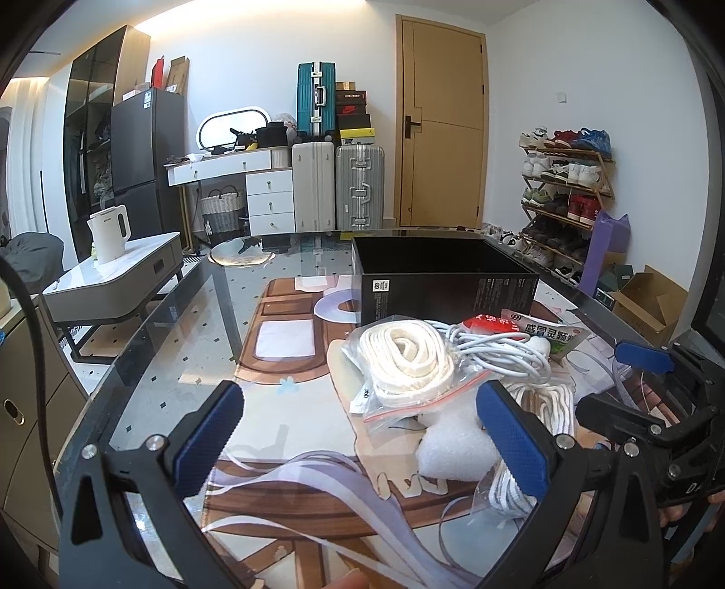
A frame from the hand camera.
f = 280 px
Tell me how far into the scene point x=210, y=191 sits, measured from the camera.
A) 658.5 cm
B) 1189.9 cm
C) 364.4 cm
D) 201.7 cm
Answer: D)
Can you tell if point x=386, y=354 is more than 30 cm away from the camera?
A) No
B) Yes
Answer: A)
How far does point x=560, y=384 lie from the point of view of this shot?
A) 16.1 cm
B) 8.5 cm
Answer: A)
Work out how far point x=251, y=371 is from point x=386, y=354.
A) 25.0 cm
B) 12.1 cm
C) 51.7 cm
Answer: B)
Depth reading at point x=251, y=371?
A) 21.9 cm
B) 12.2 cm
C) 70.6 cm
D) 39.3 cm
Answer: A)
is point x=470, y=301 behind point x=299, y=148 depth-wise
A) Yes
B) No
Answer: B)
